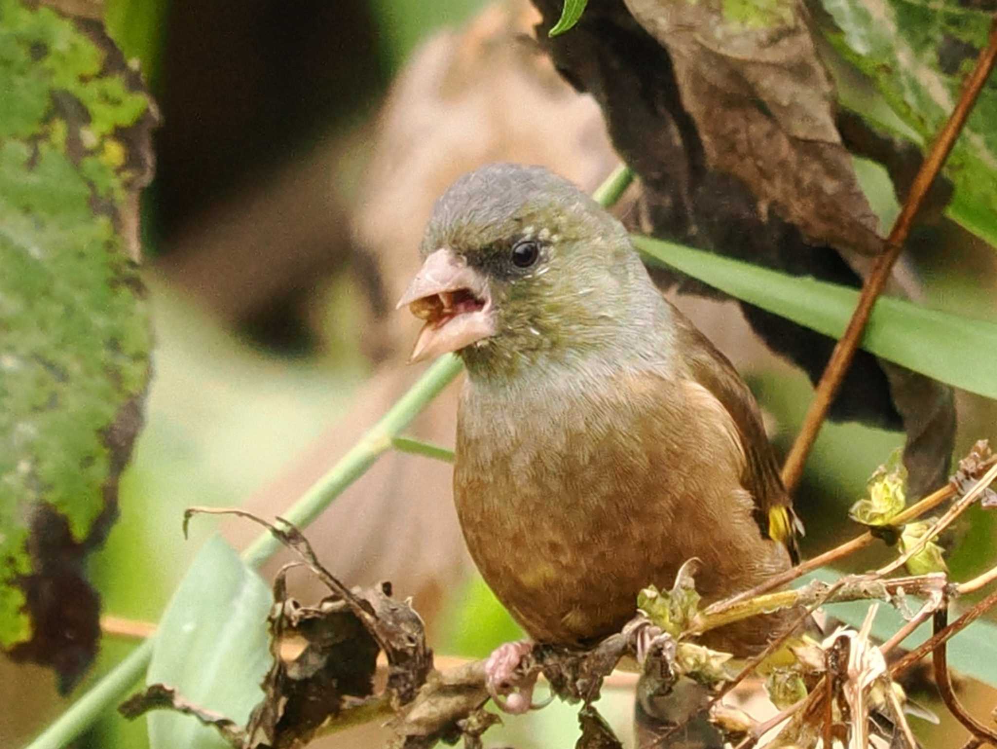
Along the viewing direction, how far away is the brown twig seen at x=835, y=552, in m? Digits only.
0.21

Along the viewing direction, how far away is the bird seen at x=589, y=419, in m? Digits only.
0.25

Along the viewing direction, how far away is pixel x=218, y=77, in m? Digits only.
0.32

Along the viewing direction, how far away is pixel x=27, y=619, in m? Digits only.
0.32

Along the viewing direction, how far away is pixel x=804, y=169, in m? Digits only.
0.30

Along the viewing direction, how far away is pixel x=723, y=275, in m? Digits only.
0.31

